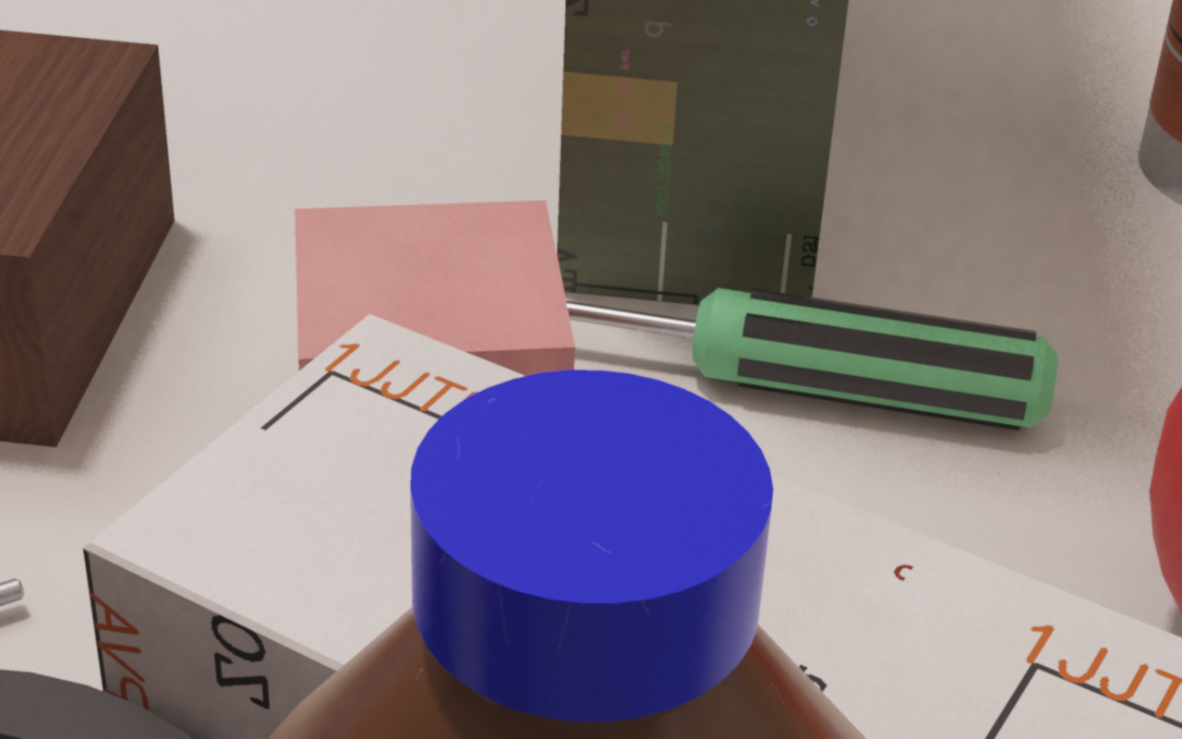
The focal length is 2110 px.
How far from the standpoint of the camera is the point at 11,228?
1.288 feet

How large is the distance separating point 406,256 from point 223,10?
0.657 ft

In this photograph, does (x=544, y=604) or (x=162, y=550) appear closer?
(x=544, y=604)

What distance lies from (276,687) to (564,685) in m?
0.119

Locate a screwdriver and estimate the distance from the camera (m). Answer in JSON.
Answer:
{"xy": [861, 355], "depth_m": 0.421}

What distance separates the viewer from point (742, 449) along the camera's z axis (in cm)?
17.8

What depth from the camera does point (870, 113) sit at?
0.529m

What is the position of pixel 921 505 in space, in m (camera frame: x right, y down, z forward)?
(0.064, 0.026, 0.408)

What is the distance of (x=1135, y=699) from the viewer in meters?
0.270

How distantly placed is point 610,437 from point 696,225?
271 millimetres

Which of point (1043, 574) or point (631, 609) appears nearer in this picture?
point (631, 609)

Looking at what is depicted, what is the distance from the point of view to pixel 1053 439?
0.426 meters

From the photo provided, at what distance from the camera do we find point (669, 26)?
41.9cm

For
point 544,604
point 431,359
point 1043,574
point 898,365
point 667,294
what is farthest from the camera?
point 667,294

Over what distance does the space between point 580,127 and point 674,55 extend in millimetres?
26

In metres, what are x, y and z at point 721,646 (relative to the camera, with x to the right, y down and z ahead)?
(0.011, 0.022, 0.172)

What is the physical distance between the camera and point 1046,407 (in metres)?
0.419

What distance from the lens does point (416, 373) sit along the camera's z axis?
0.320 meters
